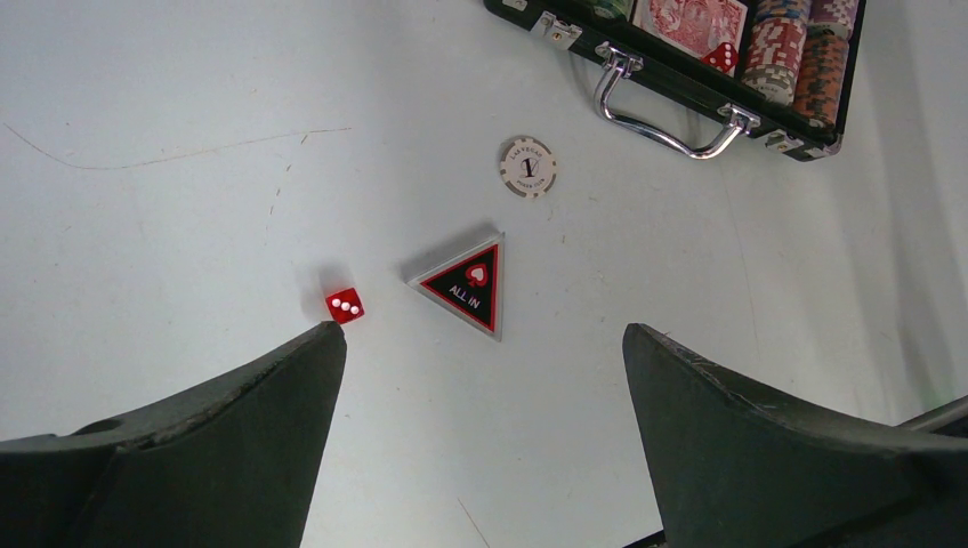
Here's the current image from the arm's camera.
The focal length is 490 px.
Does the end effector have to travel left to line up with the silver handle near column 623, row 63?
No
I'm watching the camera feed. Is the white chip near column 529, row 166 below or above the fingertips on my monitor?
Above
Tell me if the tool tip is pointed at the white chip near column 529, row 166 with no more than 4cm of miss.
No
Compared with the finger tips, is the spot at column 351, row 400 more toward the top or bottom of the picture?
Bottom
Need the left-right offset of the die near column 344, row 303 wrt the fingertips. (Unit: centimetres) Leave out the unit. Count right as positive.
-7.8
